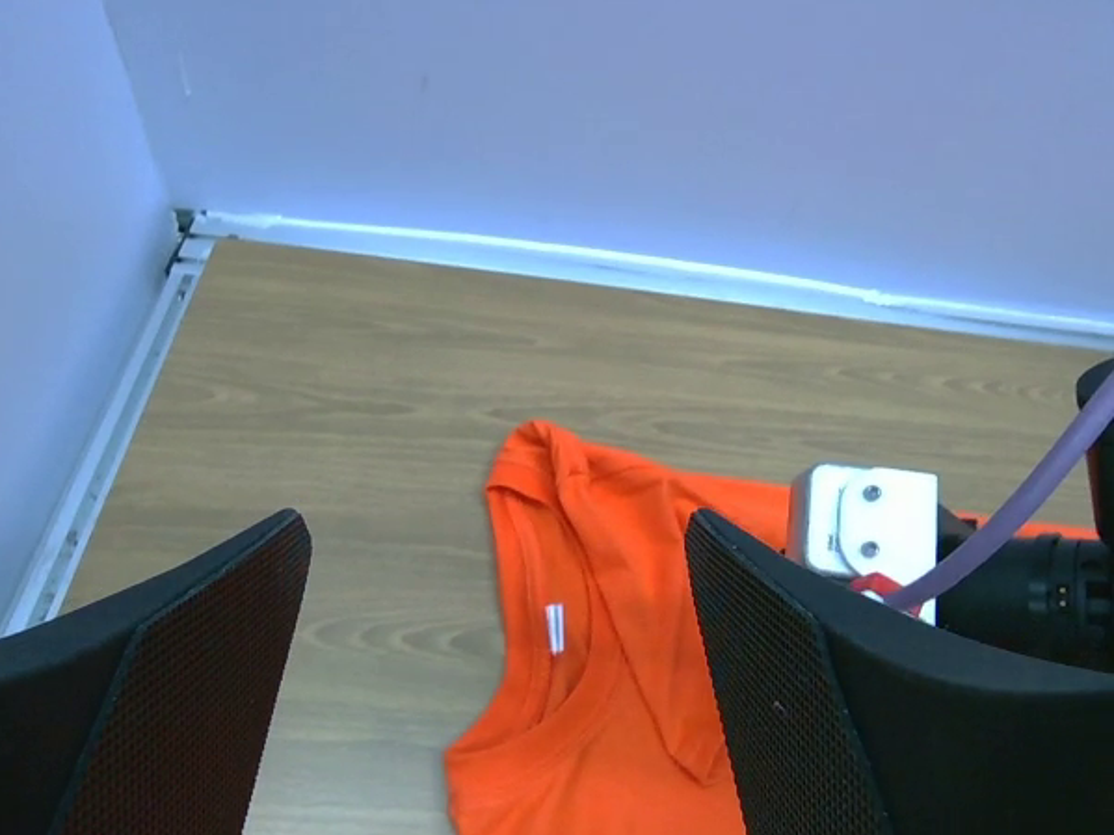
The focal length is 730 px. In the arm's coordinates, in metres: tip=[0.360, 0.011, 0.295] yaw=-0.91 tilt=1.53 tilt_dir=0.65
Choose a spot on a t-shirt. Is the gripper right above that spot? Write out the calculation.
T-shirt: pixel (590, 767)
Where the gripper would land: (446, 795)
Gap right in the image: about 0.076 m
Gap up in the image: about 0.014 m
Image right, in the arm's axes = (cos(yaw), sin(yaw)) = (cos(-0.91), sin(-0.91)) = (0.614, -0.790)
Image up, in the arm's axes = (-sin(yaw), cos(yaw)) = (0.790, 0.614)
Move = gap right * image right + gap up * image up = 0.076 * (0.614, -0.790) + 0.014 * (0.790, 0.614) = (0.058, -0.051) m
New position = tip + move = (0.360, 0.011) + (0.058, -0.051) = (0.418, -0.040) m
Length of the move = sqrt(0.058^2 + (-0.051)^2) = 0.077 m
Lined up (within 0.02 m)? 0.077 >= 0.02, so no
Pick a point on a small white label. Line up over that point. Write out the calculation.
Small white label: pixel (553, 612)
Where the gripper would land: (446, 795)
Gap right in the image: about 0.053 m
Gap up in the image: about 0.088 m
Image right, in the arm's axes = (cos(yaw), sin(yaw)) = (cos(-0.91), sin(-0.91)) = (0.614, -0.790)
Image up, in the arm's axes = (-sin(yaw), cos(yaw)) = (0.790, 0.614)
Move = gap right * image right + gap up * image up = 0.053 * (0.614, -0.790) + 0.088 * (0.790, 0.614) = (0.102, 0.012) m
New position = tip + move = (0.360, 0.011) + (0.102, 0.012) = (0.462, 0.023) m
Length of the move = sqrt(0.102^2 + 0.012^2) = 0.103 m
Lined up before moving (within 0.02 m)? 0.103 >= 0.02, so no
